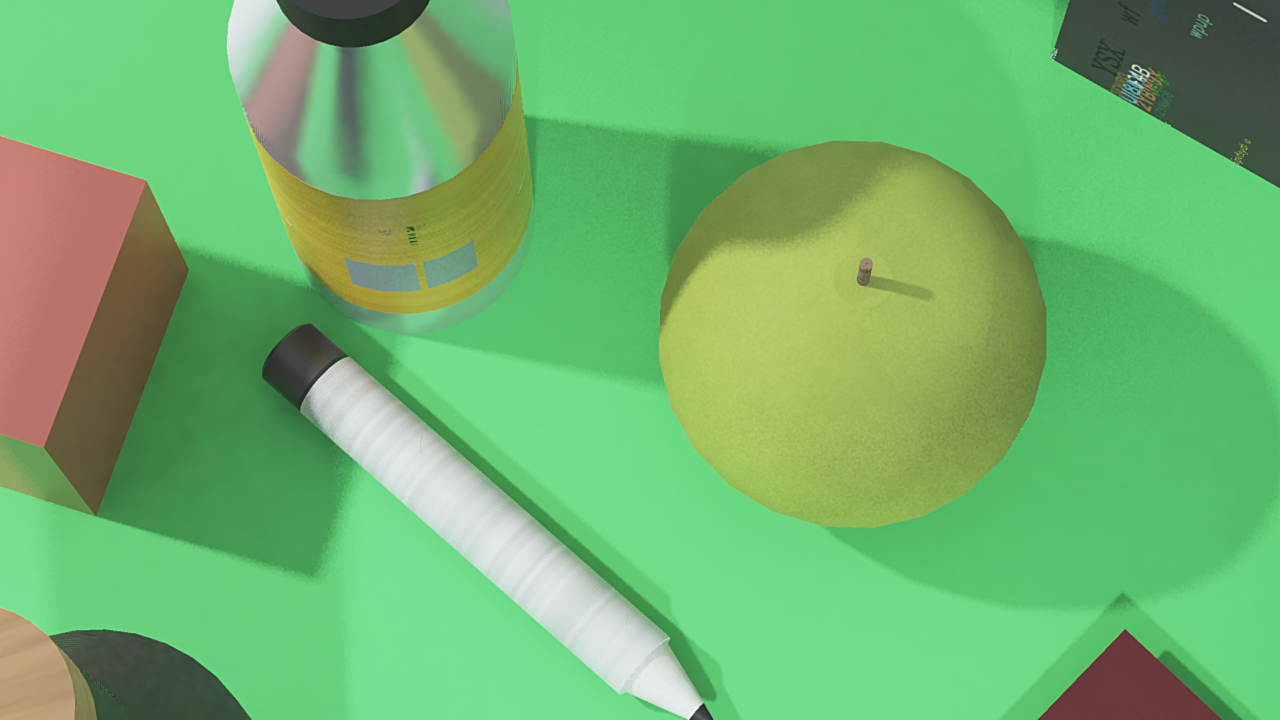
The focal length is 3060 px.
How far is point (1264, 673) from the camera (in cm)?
64.9
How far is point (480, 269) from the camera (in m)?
0.65
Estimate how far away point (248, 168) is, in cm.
68.2
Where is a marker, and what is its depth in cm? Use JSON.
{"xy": [480, 521], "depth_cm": 64.2}
